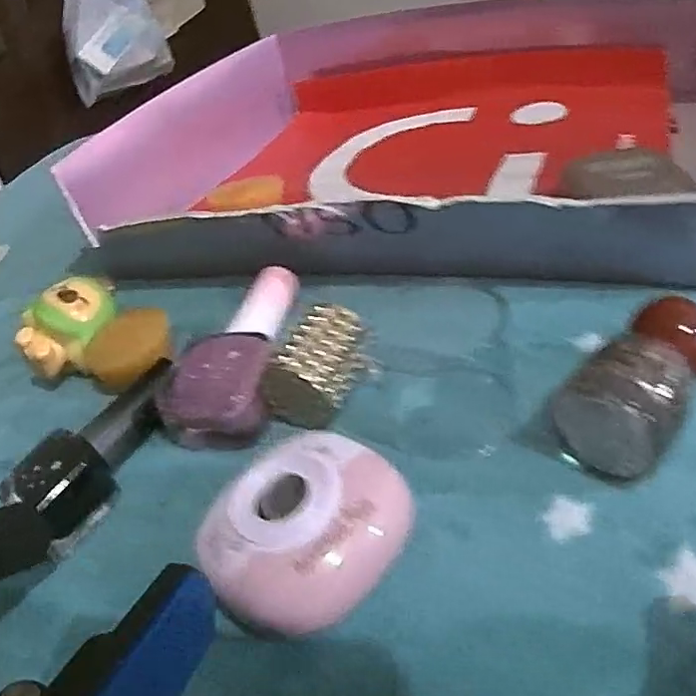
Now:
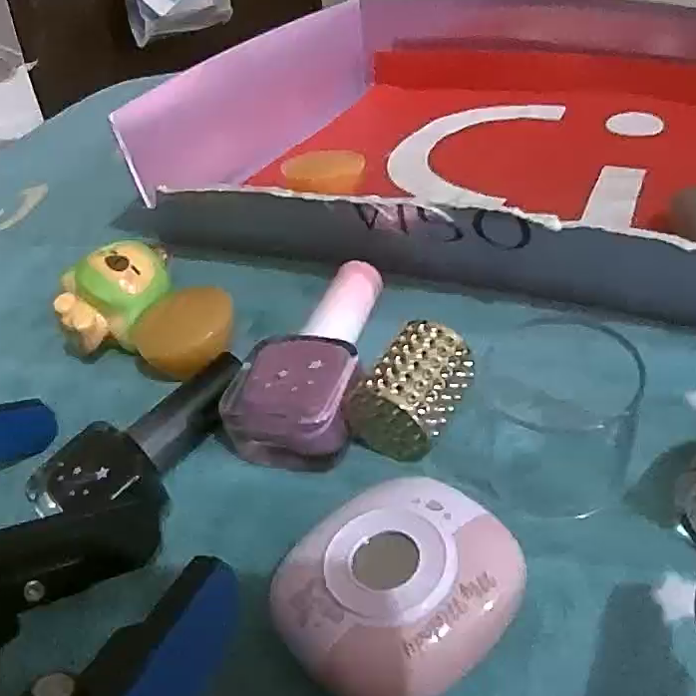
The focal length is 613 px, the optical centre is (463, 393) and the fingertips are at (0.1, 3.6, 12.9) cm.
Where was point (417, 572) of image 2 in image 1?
[307, 503]
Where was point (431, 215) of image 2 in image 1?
[328, 214]
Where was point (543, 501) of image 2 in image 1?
[440, 447]
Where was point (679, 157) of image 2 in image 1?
[579, 135]
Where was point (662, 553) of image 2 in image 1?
[550, 479]
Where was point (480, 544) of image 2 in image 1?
[362, 476]
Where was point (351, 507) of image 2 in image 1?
[257, 462]
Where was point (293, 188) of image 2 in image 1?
[212, 210]
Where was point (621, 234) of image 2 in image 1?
[492, 203]
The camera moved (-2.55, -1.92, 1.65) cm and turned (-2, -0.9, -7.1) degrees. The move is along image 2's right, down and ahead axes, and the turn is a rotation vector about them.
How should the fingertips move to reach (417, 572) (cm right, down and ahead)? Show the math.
Same point in image 1: (307, 503)
Lens distortion: small
Corrected for the turn = (307, 503) rotated by (2, 0.9, 7.1) degrees = (307, 461)
Disparity in y = 461 − 572 = -111 px
Pixels from centre = 461 − 393 = 68 px
Depth = (focal length × move down − pixels from centre × move ahead) ÷ disparity = (613 × (-1.92) − 68 × 1.65) ÷ (-111) = (-1176.96 − 112.2) ÷ (-111) = -1289.16 ÷ (-111) = 11.6 cm
Right of the camera = (x − centre x) × depth ÷ focal length = (417 − 463) × 11.6 ÷ 613 = -0.9 cm
Down from the camera = (y − centre y) × depth ÷ focal length = (572 − 393) × 11.6 ÷ 613 = 3.4 cm
From the fingertips = (right, down, depth) − fingertips = (-0.9, 3.4, 11.6) − (0.1, 3.6, 12.9) = (-1.0, -0.2, -1.3) cm
Would closing now pinch that exact spot? yes
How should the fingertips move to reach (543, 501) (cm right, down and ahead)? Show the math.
Same point in image 1: (440, 447)
Lens distortion: small
Corrected for the turn = (440, 447) rotated by (2, 0.9, 7.1) degrees = (445, 423)
Disparity in x = 445 − 543 = -98 px
Pixels from centre = 445 − 463 = -18 px
Depth = (focal length × move right − pixels from centre × move ahead) ÷ disparity = (613 × (-2.55) − (-18) × 1.65) ÷ (-98) = (-1563.15 − (-29.7)) ÷ (-98) = -1533.45 ÷ (-98) = 15.6 cm
Right of the camera = (x − centre x) × depth ÷ focal length = (543 − 463) × 15.6 ÷ 613 = 2.0 cm
Down from the camera = (y − centre y) × depth ÷ focal length = (501 − 393) × 15.6 ÷ 613 = 2.7 cm
From the fingertips = (right, down, depth) − fingertips = (2.0, 2.7, 15.6) − (0.1, 3.6, 12.9) = (1.9, -0.9, 2.7) cm
Would closing now pinch that exact spot? no
